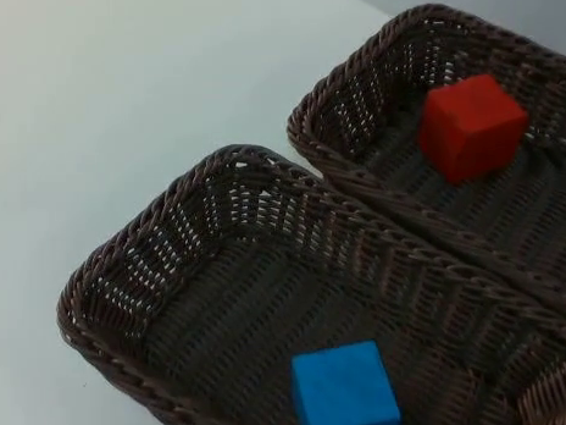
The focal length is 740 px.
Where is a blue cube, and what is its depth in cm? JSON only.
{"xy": [348, 410], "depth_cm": 40.5}
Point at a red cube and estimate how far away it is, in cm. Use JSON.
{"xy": [472, 130], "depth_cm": 50.6}
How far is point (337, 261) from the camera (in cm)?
50.6
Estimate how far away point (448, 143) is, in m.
0.53
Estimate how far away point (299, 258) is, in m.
0.52
